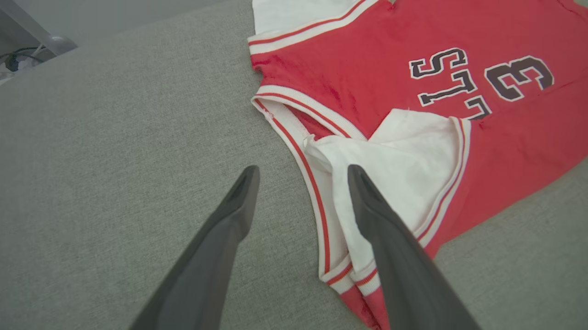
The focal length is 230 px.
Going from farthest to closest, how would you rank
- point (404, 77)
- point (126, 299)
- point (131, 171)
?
point (404, 77), point (131, 171), point (126, 299)

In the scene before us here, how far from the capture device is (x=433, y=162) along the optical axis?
0.557 ft

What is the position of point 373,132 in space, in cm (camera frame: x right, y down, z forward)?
(6.9, -2.2, 19.3)

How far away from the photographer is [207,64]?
0.228 metres

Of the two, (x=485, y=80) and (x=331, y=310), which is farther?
(x=485, y=80)

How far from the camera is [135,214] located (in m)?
0.174

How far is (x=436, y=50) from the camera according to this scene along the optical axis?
0.228 meters

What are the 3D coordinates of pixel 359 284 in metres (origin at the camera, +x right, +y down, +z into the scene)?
(0.043, 0.084, 0.145)

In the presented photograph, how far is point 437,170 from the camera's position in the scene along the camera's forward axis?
16.7cm

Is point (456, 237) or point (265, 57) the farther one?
point (265, 57)

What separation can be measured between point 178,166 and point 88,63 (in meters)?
0.185

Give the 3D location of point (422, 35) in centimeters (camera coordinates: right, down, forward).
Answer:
(13.7, -13.0, 23.3)

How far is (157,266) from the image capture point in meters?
0.161

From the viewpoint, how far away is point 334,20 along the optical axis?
0.771 feet

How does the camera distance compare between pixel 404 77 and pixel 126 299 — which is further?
pixel 404 77

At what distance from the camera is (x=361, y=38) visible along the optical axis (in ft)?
0.751

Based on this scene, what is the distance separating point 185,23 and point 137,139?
160 mm

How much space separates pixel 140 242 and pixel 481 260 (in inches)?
10.37

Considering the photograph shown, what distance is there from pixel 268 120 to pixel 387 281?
0.155m

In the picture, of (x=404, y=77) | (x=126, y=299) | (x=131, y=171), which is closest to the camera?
(x=126, y=299)

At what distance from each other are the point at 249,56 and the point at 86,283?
0.240 m

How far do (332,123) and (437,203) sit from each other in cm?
10.0

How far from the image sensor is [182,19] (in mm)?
268
